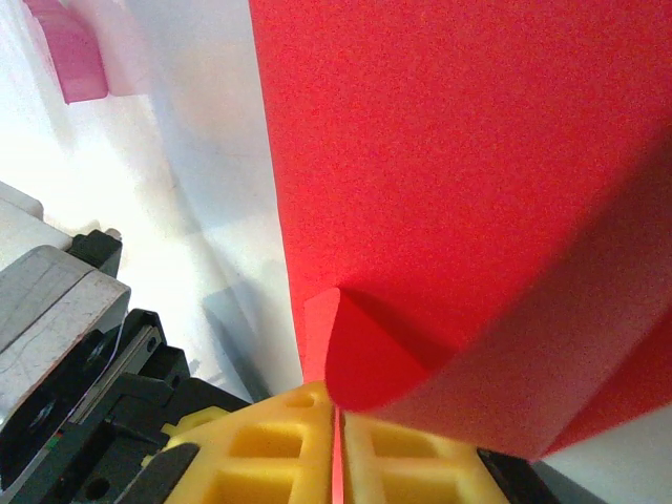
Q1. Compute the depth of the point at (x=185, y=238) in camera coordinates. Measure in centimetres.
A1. I'd say 19.6 centimetres.

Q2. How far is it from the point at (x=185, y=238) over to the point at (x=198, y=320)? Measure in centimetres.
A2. About 5.8 centimetres, straight-line.

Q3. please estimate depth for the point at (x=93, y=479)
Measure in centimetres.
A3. The point at (x=93, y=479) sits about 12.5 centimetres away.

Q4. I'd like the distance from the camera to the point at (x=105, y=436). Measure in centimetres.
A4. It's about 13.5 centimetres away.

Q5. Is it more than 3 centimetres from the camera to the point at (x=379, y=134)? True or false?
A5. true

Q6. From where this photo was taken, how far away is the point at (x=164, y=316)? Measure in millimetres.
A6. Close to 342 millimetres.

